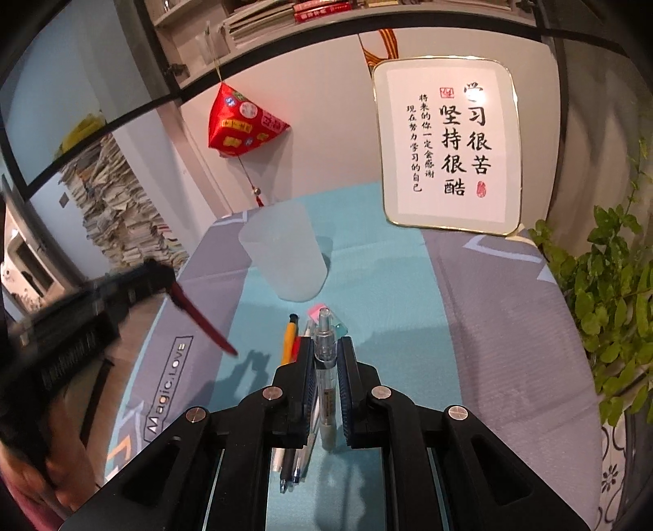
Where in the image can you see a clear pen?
(325, 360)

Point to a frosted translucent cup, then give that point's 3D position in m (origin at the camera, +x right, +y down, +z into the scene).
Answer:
(286, 257), at (-0.038, -0.021, 0.247)

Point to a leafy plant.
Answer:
(612, 286)

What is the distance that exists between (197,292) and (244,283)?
95 mm

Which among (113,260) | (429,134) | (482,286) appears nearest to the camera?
(482,286)

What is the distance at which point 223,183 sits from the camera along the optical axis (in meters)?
0.697

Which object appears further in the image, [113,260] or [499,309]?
[113,260]

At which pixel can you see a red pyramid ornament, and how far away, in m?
(245,123), 0.457 m

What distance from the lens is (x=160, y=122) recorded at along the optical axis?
47.8 cm

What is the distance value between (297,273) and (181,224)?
27.84 inches

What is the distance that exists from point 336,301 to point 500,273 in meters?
0.194

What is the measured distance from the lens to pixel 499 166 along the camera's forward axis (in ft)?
0.761

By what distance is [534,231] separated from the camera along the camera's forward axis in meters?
0.429

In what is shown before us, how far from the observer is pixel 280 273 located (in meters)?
0.262

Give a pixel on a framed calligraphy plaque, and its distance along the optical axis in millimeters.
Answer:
[449,147], 256 millimeters

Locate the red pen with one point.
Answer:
(200, 321)

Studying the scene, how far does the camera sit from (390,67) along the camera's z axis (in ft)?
0.784

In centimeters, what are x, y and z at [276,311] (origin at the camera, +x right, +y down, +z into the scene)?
(-5.8, 3.9, 29.7)

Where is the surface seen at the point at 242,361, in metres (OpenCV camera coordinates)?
(-0.092, 0.092, 0.260)

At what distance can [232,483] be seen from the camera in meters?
0.041

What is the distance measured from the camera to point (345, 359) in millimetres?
102

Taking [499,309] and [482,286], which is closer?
[499,309]

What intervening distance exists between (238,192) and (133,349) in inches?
46.82
